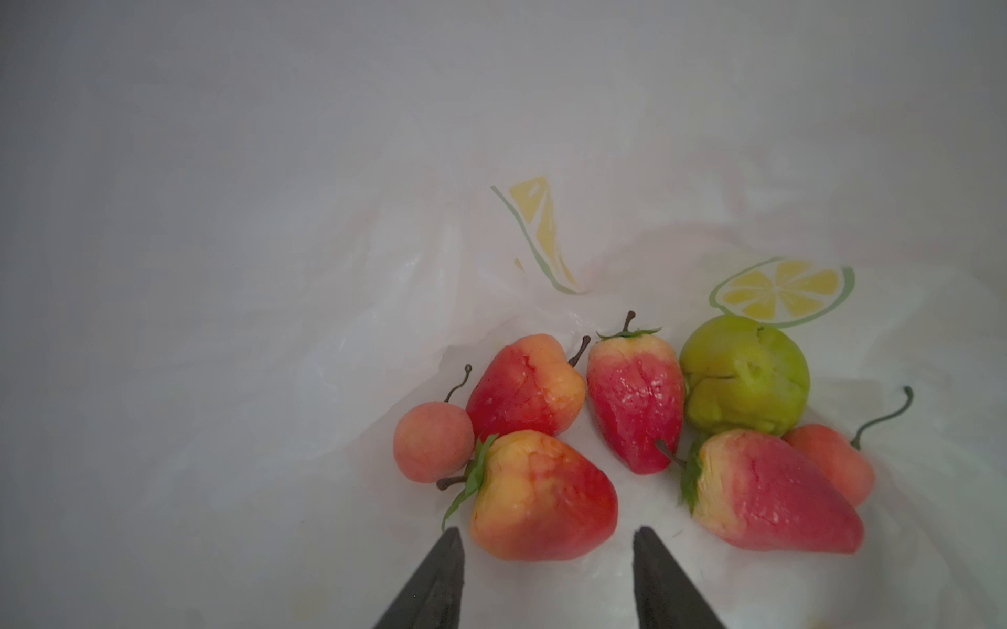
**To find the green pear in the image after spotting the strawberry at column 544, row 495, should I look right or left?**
right

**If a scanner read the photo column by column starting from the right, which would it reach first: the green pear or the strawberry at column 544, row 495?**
the green pear

